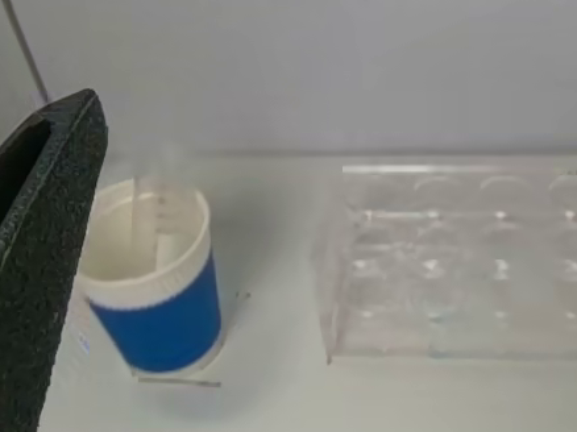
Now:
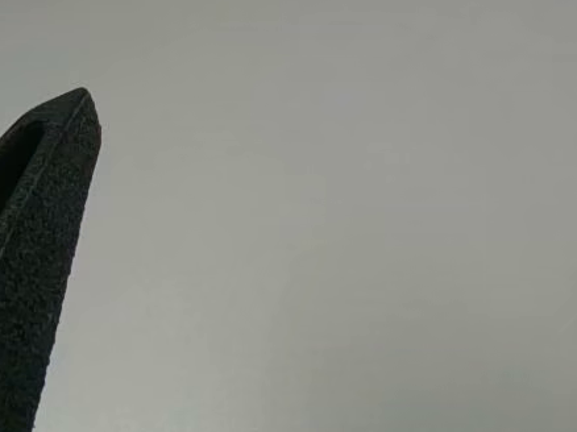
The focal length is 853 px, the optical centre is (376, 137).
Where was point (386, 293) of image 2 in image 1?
out of view
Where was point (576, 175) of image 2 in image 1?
out of view
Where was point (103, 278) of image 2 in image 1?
out of view
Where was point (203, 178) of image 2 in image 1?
out of view
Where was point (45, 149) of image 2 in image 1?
on the gripper
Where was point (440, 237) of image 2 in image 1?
out of view
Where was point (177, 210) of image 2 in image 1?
out of view
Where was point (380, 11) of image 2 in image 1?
out of view
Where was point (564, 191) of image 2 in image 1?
out of view
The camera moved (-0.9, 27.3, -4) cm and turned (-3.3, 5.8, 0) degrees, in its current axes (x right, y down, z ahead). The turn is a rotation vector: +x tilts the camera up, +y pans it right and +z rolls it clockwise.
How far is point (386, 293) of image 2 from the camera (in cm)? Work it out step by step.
Same point in image 1: out of view, so can't triangulate
Depth by eye ≈ 26.6 cm
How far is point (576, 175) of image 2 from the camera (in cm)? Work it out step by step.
Same point in image 1: out of view, so can't triangulate
Depth by eye ≈ 30.1 cm
